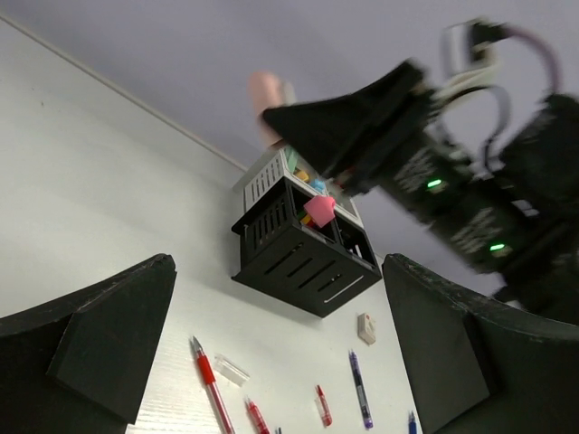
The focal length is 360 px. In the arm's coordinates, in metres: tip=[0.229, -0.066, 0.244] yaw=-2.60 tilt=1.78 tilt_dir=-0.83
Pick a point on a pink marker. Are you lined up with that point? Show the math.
Pink marker: pixel (318, 211)
Where the gripper would land if it went straight down: below the image
Offset right in the image ≈ 0.145 m
Offset up in the image ≈ 0.306 m
Image right, in the arm's axes = (cos(yaw), sin(yaw)) = (cos(-2.60), sin(-2.60)) = (-0.857, -0.516)
Image up, in the arm's axes = (-sin(yaw), cos(yaw)) = (0.516, -0.857)
Move = offset right * image right + offset up * image up = 0.145 * (-0.857, -0.516) + 0.306 * (0.516, -0.857) = (0.034, -0.337) m
Target = tip + move = (0.229, -0.066) + (0.034, -0.337) = (0.263, -0.403) m
Length of the move = sqrt(0.034^2 + (-0.337)^2) = 0.339 m
Lined up (within 0.02 m)? 0.339 >= 0.02, so no
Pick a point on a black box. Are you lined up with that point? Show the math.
Black box: pixel (298, 258)
Where the gripper would land if it went straight down: below the image
Offset right in the image ≈ 0.152 m
Offset up in the image ≈ 0.254 m
Image right, in the arm's axes = (cos(yaw), sin(yaw)) = (cos(-2.60), sin(-2.60)) = (-0.857, -0.516)
Image up, in the arm's axes = (-sin(yaw), cos(yaw)) = (0.516, -0.857)
Move = offset right * image right + offset up * image up = 0.152 * (-0.857, -0.516) + 0.254 * (0.516, -0.857) = (0.001, -0.296) m
Target = tip + move = (0.229, -0.066) + (0.001, -0.296) = (0.230, -0.362) m
Length of the move = sqrt(0.001^2 + (-0.296)^2) = 0.296 m
Lined up (within 0.02 m)? 0.296 >= 0.02, so no
